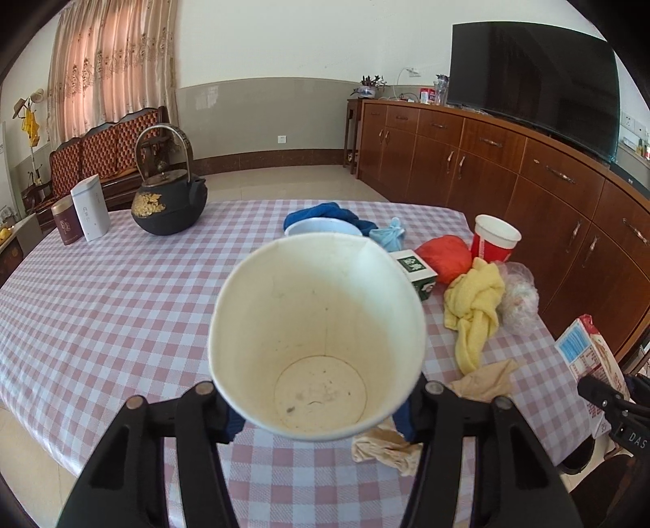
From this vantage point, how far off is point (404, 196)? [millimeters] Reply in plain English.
From the viewpoint of this photo, point (404, 196) is 1543 millimeters away.
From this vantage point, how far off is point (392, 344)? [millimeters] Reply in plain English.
From the viewpoint of this photo, point (392, 344) is 91 millimeters away.
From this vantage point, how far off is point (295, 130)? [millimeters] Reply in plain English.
From the viewpoint of this photo, point (295, 130) is 2207 millimeters away.
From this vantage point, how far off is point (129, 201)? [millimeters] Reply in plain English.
From the viewpoint of this photo, point (129, 201) is 1521 millimeters away.
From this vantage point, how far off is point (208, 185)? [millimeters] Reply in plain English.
From the viewpoint of this photo, point (208, 185) is 1982 millimeters away.
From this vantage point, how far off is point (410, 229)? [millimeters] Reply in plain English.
From the viewpoint of this photo, point (410, 229) is 404 millimeters away.
